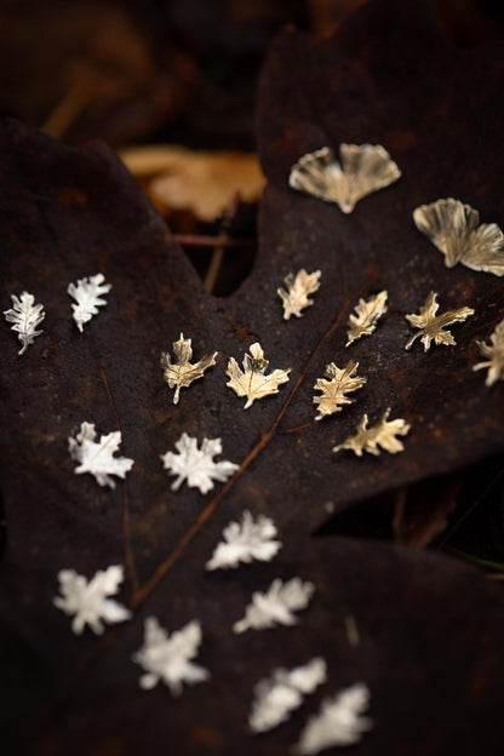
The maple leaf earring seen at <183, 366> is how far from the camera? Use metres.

0.124 metres

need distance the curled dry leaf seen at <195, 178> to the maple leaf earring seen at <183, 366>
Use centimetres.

6.9 centimetres

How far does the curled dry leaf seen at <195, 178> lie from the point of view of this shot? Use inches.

7.1 inches

